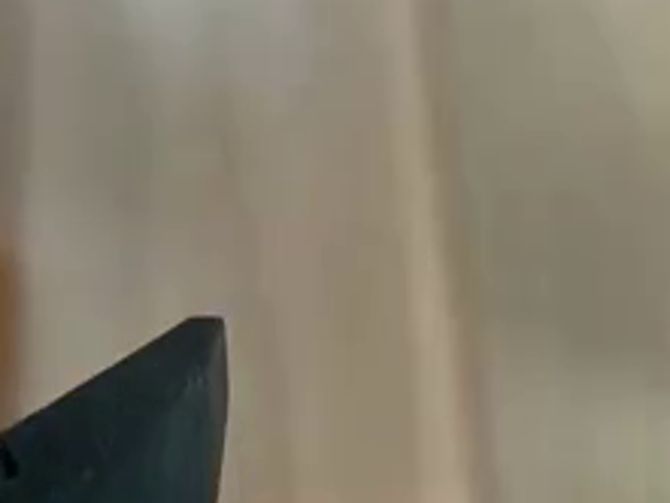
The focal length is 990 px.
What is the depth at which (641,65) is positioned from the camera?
0.715ft

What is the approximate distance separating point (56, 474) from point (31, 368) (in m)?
0.275

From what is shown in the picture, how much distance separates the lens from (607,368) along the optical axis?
203mm

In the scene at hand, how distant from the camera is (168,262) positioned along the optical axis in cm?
34.6

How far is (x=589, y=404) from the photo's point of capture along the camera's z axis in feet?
0.659

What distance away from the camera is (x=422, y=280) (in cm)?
35.4

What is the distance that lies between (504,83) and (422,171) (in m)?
0.149

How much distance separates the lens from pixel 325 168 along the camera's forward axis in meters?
0.358

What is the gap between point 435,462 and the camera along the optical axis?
1.118ft

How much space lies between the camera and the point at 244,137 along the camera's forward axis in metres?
0.358

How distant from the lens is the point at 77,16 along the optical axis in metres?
0.361

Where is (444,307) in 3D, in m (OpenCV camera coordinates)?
(0.040, 0.019, 0.353)

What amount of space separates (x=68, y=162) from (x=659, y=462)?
0.231 m

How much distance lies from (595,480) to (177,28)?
237mm

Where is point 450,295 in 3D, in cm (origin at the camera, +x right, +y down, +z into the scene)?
(4.2, 1.5, 35.4)

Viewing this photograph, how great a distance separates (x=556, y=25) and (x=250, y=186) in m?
0.160

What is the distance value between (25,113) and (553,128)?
21.1 cm

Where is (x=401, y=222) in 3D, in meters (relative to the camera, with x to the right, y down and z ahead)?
(0.025, -0.011, 0.357)
